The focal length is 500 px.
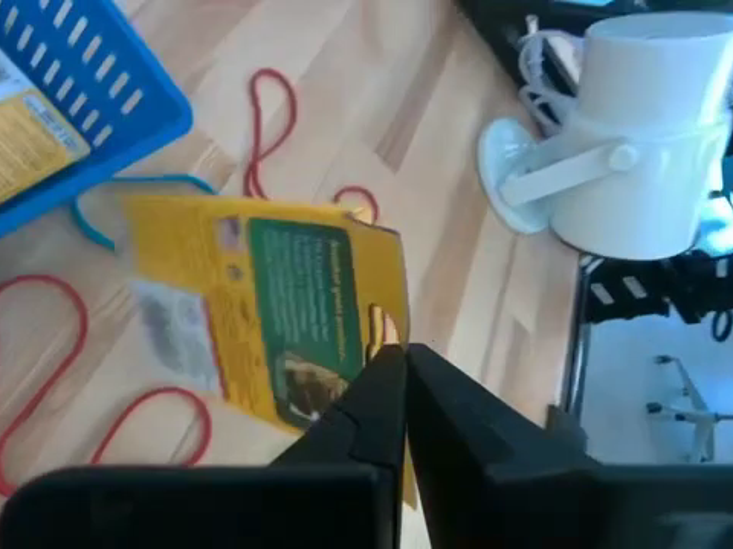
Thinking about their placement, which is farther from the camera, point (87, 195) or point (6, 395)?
point (87, 195)

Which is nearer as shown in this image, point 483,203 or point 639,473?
point 639,473

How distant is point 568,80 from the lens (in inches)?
17.71

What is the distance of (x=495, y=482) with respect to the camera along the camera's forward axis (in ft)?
0.181

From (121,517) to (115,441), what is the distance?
17.6cm

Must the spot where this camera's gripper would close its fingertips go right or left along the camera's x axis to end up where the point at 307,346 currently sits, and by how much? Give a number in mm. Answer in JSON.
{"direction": "left", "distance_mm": 26}

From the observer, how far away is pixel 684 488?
3.5 centimetres

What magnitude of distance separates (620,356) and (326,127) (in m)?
2.603

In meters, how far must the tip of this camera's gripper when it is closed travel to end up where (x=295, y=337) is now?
0.043

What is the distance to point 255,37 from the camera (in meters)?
0.277

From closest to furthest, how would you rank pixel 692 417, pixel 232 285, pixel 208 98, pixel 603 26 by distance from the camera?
pixel 232 285 → pixel 208 98 → pixel 603 26 → pixel 692 417

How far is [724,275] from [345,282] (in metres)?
0.666

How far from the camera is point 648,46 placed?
300mm

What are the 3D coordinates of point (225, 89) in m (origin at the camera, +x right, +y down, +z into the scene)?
(-0.073, -0.096, 0.256)

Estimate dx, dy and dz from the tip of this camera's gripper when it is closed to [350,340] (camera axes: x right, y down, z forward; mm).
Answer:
(-13, -3, 19)

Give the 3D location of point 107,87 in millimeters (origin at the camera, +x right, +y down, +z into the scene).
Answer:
(-93, -67, 176)

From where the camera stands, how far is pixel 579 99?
34.9 centimetres

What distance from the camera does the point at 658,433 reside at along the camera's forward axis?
2582 mm

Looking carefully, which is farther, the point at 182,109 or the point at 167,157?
the point at 167,157

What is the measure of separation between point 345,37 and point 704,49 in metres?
0.217

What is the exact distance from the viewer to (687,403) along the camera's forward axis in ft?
9.134

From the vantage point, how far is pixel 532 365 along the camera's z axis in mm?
394

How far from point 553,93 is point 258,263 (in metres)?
0.401

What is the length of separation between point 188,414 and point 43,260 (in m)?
0.083

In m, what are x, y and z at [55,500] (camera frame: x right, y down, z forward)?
(-0.022, 0.016, 0.034)

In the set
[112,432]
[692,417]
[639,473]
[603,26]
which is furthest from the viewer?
[692,417]

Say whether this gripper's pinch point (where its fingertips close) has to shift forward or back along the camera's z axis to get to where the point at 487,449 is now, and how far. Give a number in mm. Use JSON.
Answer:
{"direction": "back", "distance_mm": 47}
